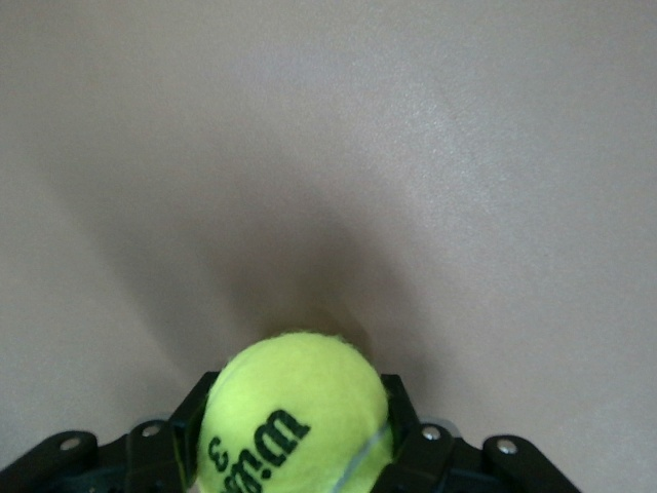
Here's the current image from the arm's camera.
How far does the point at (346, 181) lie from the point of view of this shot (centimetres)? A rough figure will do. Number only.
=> 15
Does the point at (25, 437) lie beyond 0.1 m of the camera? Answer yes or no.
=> Yes.
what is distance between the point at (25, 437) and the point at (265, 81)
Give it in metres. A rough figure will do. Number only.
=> 0.19
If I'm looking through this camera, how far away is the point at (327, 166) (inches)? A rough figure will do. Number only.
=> 6
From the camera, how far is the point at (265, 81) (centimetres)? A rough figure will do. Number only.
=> 15
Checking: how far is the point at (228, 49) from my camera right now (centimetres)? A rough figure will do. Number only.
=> 15
